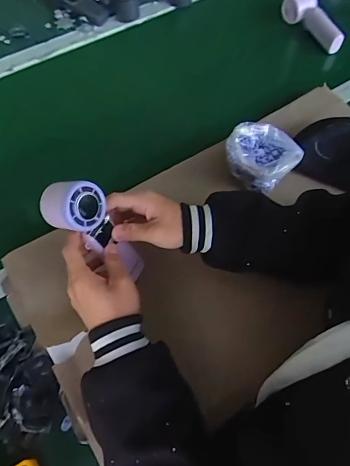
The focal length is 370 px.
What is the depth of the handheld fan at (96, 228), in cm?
46.5
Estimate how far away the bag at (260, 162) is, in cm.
58.7
